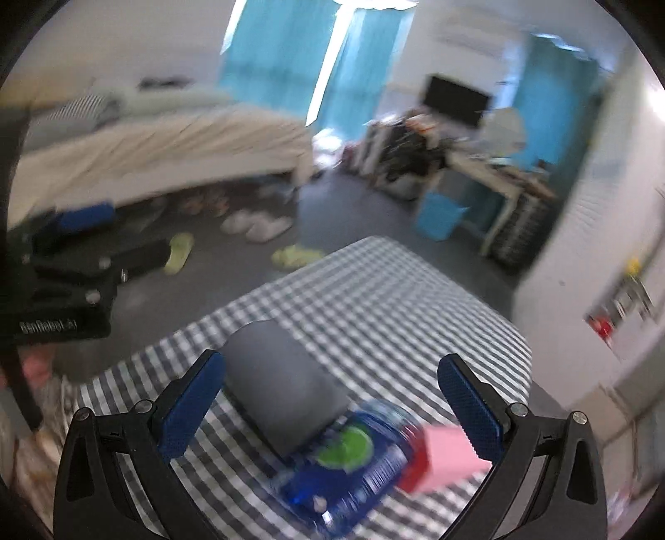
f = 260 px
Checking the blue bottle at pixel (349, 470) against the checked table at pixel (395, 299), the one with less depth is the blue bottle.
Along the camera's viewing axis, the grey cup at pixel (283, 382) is 16.8 centimetres out.
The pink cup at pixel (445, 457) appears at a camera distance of 14.8 centimetres.
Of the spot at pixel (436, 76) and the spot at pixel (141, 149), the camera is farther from the spot at pixel (436, 76).
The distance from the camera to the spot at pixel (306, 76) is 261.8 centimetres.
